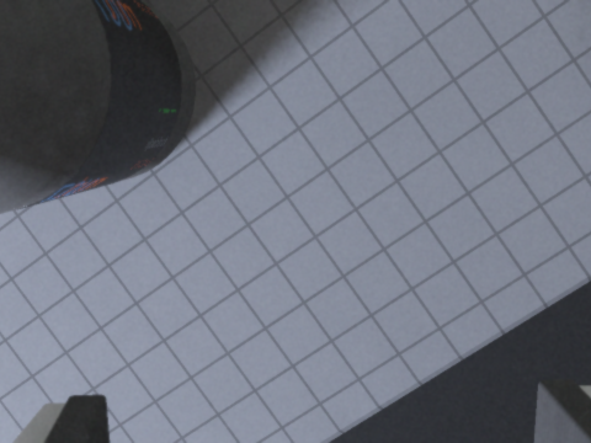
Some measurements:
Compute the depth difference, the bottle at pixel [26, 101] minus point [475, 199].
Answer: -7.9 cm
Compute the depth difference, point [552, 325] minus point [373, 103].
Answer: 48.5 cm
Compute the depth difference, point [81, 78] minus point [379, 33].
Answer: -6.8 cm
